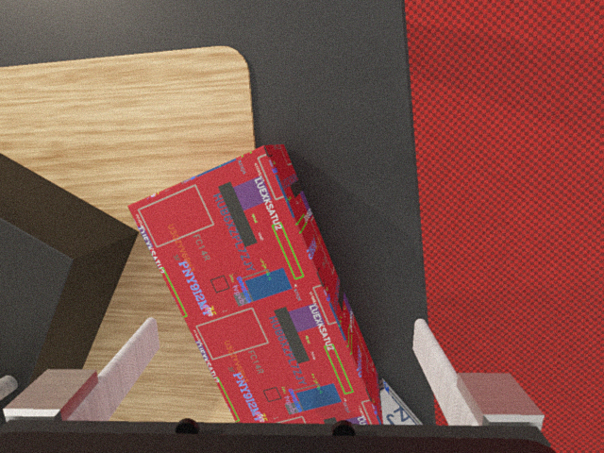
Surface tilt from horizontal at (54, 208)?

90 degrees.

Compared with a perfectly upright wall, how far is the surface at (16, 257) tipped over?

90 degrees.

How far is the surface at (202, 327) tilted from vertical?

90 degrees.

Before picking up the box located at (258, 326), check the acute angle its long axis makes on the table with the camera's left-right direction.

67 degrees.

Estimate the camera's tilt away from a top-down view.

16 degrees.

